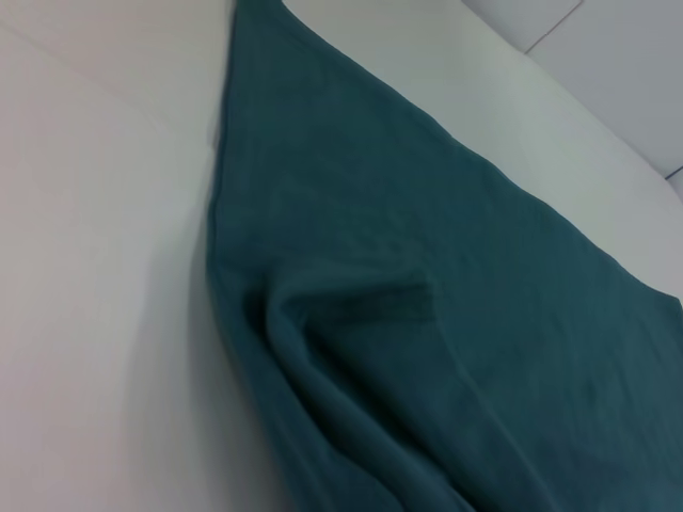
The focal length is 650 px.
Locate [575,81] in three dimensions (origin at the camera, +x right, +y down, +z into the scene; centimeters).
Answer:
(33.5, -24.8, 91.0)

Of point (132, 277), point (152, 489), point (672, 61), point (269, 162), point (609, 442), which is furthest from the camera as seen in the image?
point (672, 61)

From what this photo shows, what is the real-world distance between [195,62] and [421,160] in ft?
0.594

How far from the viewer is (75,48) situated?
285 mm

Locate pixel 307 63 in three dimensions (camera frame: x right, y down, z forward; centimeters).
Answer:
(-1.7, -12.9, 42.6)

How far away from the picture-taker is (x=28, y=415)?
7.21 inches

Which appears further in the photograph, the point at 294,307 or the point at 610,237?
the point at 610,237

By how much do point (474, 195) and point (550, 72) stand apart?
0.498 m

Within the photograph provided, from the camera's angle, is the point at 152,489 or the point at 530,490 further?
the point at 530,490

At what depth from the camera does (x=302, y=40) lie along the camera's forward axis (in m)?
0.441

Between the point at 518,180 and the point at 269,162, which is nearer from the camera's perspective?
the point at 269,162

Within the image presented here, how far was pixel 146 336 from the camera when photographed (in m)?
0.224

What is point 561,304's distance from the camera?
0.479m

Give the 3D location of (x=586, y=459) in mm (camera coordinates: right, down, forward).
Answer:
(143, 113, 372)

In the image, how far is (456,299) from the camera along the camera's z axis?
1.250 ft

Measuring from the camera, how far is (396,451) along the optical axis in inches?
10.43

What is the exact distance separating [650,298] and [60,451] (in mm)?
581

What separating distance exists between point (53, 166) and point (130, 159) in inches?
1.37

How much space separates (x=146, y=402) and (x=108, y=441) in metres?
0.019

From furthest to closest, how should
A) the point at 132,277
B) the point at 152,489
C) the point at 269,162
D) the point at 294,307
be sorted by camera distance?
the point at 269,162
the point at 294,307
the point at 132,277
the point at 152,489

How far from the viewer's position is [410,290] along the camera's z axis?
348 millimetres

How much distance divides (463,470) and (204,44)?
0.846 ft

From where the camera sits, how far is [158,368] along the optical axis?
0.722ft
